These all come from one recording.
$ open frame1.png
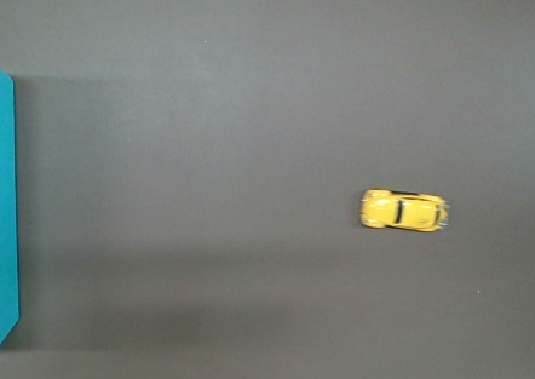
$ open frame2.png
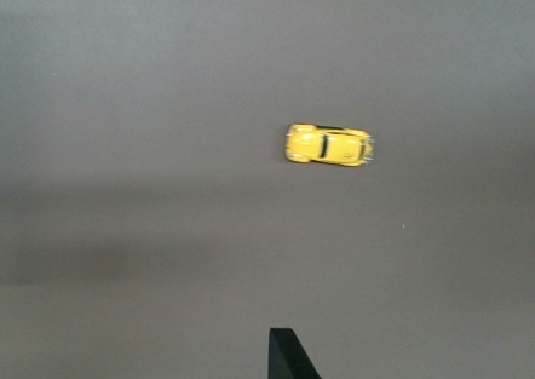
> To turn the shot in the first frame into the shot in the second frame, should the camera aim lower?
Yes
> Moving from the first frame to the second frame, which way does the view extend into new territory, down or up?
Down
